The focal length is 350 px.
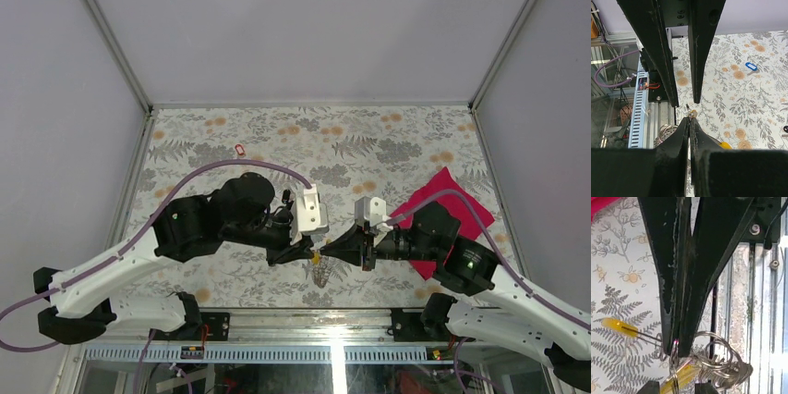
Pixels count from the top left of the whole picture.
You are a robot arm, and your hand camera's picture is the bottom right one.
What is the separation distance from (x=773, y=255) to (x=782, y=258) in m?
0.013

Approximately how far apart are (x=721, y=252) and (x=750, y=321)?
34.7 centimetres

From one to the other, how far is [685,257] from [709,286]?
16 millimetres

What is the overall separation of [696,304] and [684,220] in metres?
0.034

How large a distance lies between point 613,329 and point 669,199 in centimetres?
36.1

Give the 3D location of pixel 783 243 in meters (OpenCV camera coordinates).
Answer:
(0.128, -0.069, 0.487)

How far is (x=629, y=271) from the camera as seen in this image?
1.554 ft

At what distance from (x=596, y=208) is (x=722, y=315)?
0.220 metres

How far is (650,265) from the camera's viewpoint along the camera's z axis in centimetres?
47.6

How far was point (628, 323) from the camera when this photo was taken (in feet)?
1.493

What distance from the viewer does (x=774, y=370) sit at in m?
0.441

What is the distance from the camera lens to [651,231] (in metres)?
0.118

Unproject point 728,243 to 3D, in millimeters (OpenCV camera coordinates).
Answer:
(13, -17, 119)

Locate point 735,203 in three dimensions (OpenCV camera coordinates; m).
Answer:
(0.014, -0.028, 0.110)

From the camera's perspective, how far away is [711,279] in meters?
0.129

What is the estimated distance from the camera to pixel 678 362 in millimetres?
158

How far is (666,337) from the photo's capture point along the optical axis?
146mm

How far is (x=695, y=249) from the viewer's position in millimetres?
122
